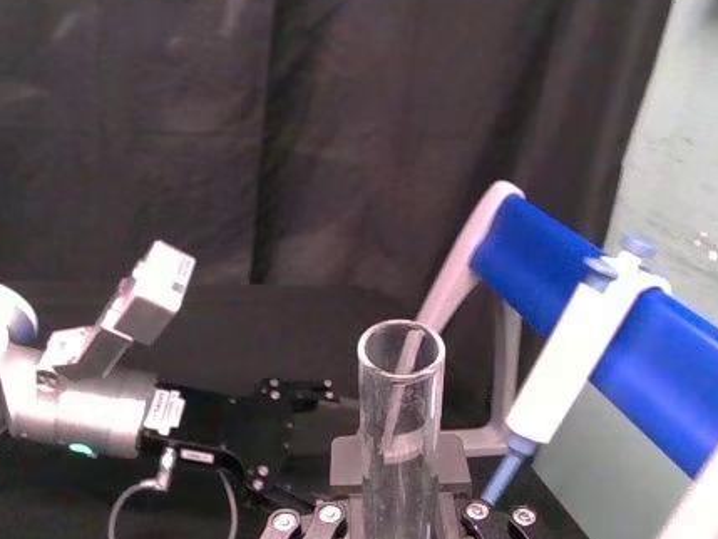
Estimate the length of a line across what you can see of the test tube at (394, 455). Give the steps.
True size ≈ 1.5 cm
Edges: (362, 455), (434, 455)
Apparent size = 434 - 362 = 72 px
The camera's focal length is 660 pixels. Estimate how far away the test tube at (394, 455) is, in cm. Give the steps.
Depth = focal length × true size / apparent size = 660 × 1.5 / 72 = 13.8 cm
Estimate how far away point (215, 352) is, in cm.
73.1
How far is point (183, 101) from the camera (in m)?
0.753
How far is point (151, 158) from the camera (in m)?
0.773
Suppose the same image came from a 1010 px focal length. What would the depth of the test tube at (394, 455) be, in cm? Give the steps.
Depth = focal length × true size / apparent size = 1010 × 1.5 / 72 = 21.0 cm
